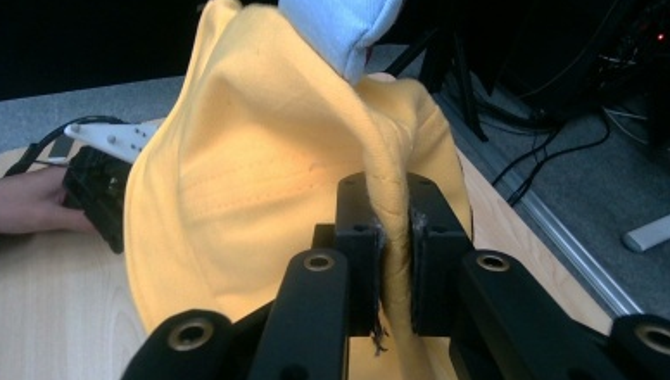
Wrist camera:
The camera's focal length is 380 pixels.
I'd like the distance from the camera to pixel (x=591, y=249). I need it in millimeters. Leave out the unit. 1201
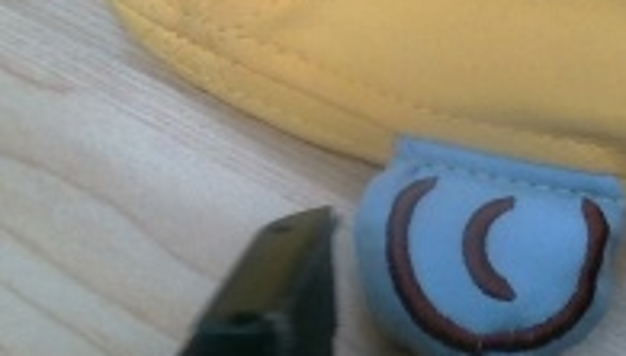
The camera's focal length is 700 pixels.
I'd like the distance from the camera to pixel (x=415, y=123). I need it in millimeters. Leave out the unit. 124
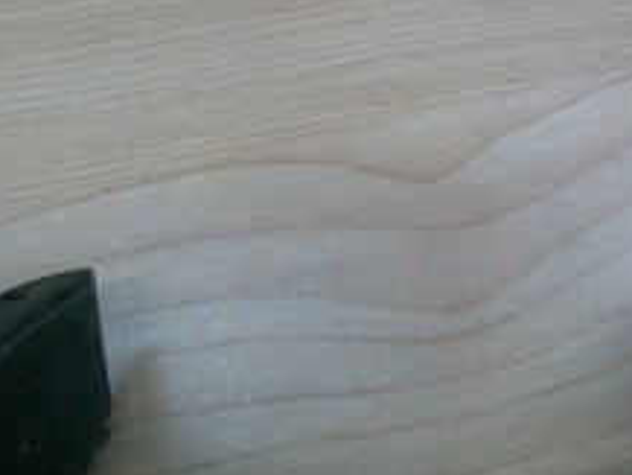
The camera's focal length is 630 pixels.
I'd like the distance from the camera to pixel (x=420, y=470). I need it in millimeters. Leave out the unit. 114
